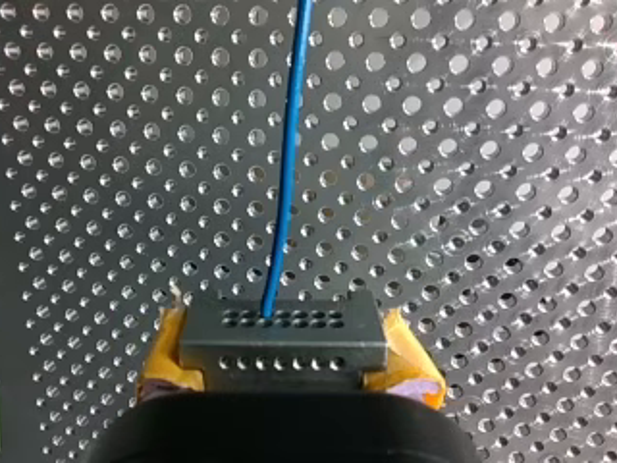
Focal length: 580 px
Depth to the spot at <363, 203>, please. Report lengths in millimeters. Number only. 317
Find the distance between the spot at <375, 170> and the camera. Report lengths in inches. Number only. 12.3
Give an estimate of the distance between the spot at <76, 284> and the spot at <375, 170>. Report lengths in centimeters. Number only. 19.9
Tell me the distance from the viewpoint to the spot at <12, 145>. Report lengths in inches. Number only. 13.2
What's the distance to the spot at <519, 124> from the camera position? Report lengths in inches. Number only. 11.7
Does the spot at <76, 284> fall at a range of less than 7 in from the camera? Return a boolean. false
